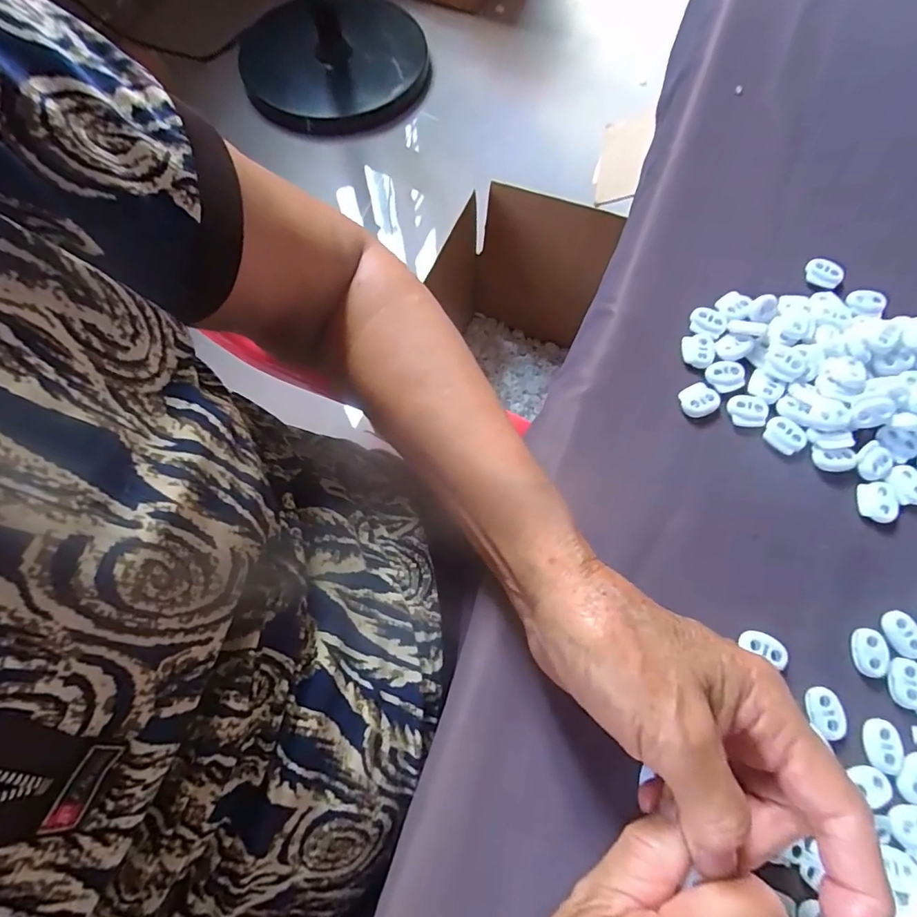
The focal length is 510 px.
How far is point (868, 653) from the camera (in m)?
0.244
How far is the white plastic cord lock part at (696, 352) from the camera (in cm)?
30.8
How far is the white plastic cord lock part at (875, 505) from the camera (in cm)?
27.4
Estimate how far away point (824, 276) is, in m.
0.321
